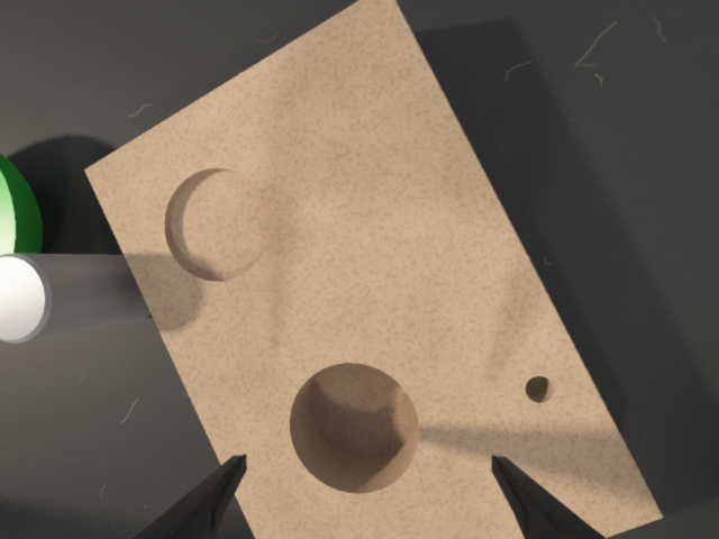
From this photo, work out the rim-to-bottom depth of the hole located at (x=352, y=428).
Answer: ~2.7cm
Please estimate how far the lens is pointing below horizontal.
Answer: ~81°
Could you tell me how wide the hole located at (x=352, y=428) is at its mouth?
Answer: ~4.8cm
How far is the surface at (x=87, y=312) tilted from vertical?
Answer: ~0°
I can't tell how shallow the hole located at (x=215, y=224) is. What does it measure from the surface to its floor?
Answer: ~0.4cm
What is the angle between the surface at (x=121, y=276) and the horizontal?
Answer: ~90°
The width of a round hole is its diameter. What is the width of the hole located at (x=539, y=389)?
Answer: ~0.9cm
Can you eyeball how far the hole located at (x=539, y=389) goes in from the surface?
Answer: ~0.7cm
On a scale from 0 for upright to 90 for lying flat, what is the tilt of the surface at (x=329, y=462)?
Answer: ~0°
